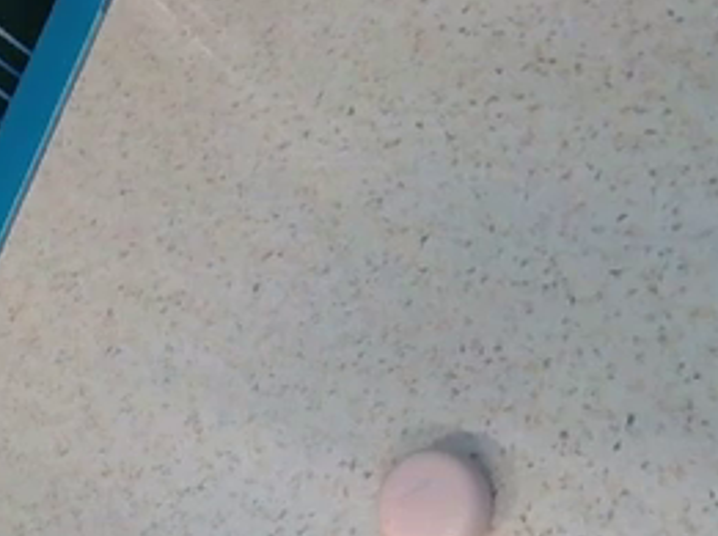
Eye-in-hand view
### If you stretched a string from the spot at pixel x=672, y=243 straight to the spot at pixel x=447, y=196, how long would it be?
4 inches

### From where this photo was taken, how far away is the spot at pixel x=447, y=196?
21 inches

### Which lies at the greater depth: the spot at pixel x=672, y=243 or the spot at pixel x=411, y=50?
the spot at pixel x=411, y=50

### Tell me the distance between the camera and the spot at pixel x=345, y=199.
22 inches

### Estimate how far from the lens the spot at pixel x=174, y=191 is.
25 inches

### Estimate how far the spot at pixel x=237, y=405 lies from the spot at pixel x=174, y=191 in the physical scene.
6 inches

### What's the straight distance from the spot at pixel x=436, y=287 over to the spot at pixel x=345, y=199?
3 inches

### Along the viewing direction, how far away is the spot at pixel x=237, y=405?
21 inches

